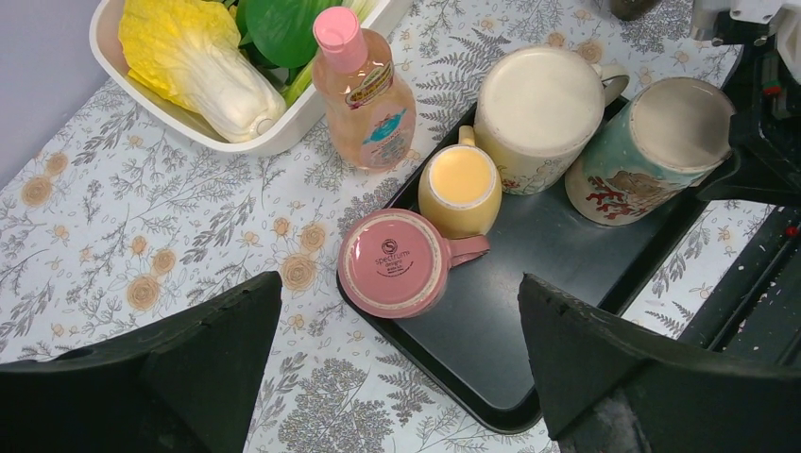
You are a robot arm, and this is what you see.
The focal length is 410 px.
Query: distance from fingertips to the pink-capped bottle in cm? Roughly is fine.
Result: Approximately 21 cm.
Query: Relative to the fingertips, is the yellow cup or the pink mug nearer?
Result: It's the pink mug that's closer.
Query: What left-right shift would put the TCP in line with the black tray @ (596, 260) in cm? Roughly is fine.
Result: Best guess: 20 cm to the right.
